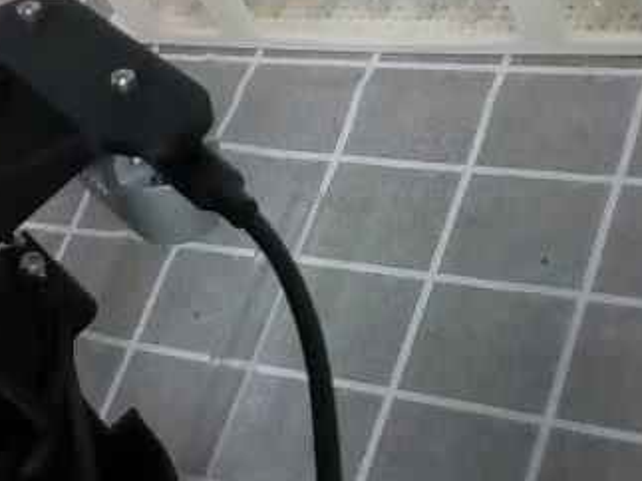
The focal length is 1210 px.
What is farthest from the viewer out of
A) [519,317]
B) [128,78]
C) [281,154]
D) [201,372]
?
[281,154]

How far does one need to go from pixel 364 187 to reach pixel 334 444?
88mm

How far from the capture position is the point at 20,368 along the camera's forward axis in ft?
0.86

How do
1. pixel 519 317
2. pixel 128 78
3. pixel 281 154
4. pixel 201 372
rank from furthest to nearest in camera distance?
pixel 281 154, pixel 201 372, pixel 519 317, pixel 128 78

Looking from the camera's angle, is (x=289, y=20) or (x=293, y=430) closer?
(x=293, y=430)

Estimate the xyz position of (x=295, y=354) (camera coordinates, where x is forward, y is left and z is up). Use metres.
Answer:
(0.366, 0.008, -0.035)

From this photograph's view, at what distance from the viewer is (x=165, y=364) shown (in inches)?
15.09

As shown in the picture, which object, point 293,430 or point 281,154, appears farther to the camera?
point 281,154

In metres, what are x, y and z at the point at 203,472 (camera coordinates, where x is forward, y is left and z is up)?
(0.357, 0.035, -0.069)

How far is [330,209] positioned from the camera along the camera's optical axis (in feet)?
1.28

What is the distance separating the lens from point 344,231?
0.38 metres

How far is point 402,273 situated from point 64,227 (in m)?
0.13

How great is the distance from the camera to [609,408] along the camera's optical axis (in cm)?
31.8

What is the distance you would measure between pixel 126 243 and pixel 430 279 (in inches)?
4.50

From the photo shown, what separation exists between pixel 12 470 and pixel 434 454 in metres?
0.12

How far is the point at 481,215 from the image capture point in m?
0.37

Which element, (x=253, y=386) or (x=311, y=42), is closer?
(x=253, y=386)

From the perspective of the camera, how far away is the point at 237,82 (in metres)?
0.44

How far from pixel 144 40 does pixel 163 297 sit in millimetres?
117

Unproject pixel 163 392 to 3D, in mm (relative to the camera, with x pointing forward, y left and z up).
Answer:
(378, 49, -48)

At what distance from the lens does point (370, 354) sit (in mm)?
356

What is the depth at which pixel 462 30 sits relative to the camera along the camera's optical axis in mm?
397

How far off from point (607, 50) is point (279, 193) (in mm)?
113
